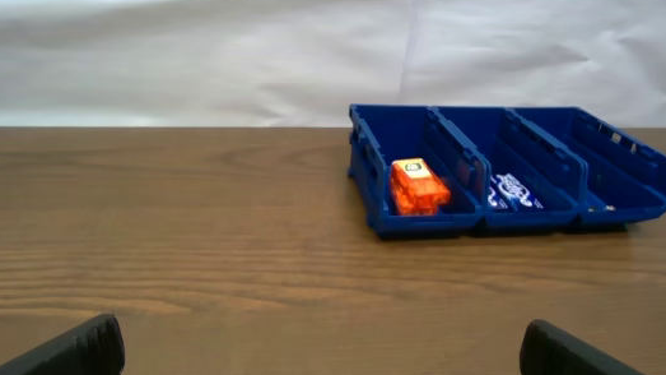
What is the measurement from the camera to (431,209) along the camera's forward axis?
40.5cm

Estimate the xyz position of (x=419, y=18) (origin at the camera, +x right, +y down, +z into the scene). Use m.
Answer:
(0.115, -0.226, 0.560)

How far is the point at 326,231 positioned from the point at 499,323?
171 mm

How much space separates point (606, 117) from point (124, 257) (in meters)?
0.739

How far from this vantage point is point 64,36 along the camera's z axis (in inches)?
20.08

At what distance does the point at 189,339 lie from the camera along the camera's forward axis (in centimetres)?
28.5

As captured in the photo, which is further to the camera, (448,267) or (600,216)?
(600,216)

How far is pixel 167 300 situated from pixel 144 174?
21.2 cm

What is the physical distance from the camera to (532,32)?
596mm

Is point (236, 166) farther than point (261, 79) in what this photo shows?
No

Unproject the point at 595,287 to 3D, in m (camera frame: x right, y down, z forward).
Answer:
(0.228, 0.087, 0.368)

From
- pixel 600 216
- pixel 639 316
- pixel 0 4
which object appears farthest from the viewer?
pixel 0 4

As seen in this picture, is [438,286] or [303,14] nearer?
[438,286]

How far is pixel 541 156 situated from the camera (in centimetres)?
44.4

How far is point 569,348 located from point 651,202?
1.446 ft

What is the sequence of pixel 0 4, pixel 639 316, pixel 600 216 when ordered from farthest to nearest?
pixel 0 4
pixel 600 216
pixel 639 316

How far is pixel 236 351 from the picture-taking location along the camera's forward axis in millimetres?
281

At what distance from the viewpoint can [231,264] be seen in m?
0.356

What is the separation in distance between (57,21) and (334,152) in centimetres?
38.8

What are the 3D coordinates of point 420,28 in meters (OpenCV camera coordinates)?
(0.118, -0.215, 0.567)

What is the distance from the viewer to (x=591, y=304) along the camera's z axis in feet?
1.144

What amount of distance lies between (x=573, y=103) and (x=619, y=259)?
1.145 ft

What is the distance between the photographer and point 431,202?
1.321ft
